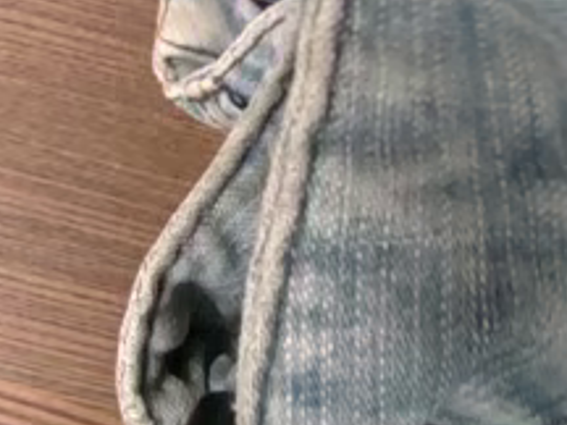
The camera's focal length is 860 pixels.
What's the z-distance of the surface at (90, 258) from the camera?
~226 mm
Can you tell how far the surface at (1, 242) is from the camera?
~225 mm
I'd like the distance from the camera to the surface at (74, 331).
~231 mm
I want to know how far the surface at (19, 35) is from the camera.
~210 mm
